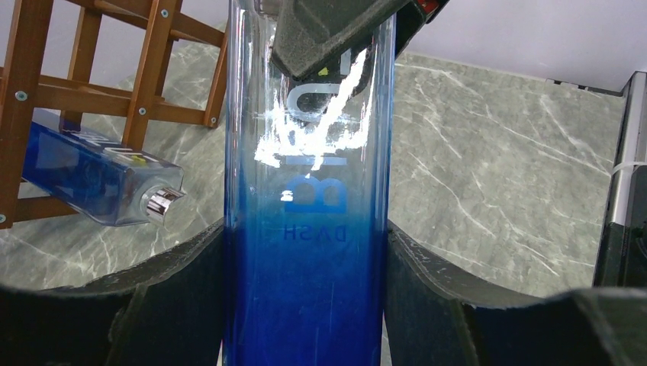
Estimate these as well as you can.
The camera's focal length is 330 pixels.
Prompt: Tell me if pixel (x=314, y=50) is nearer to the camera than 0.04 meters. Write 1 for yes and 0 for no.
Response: 0

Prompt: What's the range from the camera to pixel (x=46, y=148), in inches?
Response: 11.9 inches, roughly.

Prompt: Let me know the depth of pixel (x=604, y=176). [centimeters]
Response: Depth: 33.3 centimeters.

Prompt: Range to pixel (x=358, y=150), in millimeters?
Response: Looks like 116 millimeters.

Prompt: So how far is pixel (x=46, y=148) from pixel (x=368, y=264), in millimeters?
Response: Around 336 millimeters, point to point.

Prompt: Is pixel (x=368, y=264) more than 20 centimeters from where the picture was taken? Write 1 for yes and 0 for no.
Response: 0

